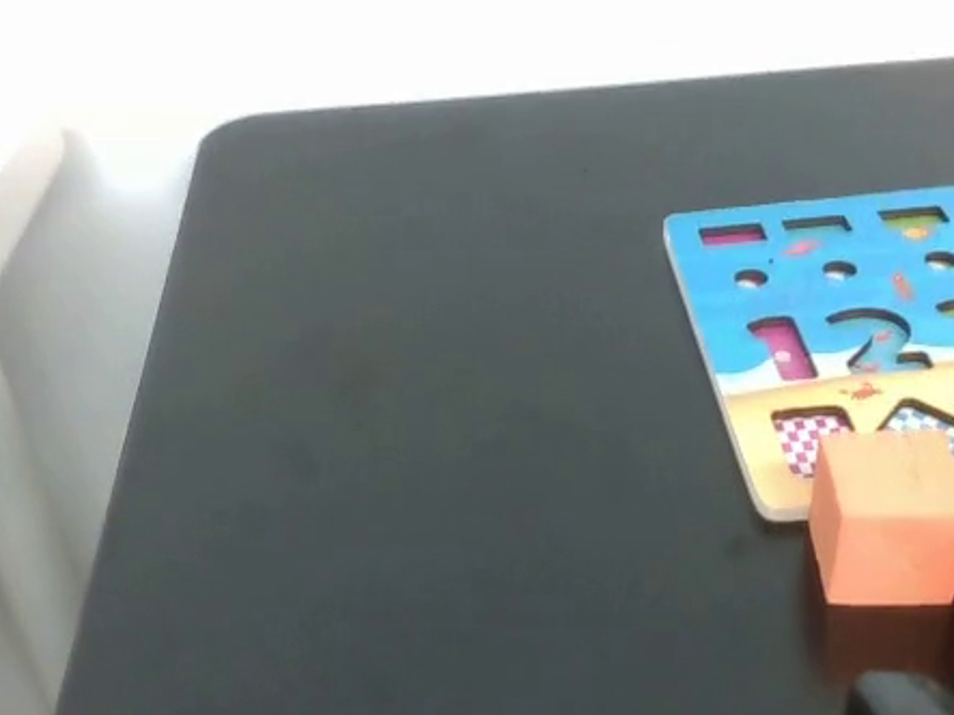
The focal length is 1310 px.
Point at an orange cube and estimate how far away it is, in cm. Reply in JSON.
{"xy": [890, 502], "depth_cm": 35.4}
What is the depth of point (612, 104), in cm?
62.3
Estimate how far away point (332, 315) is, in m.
0.491
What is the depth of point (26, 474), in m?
0.579
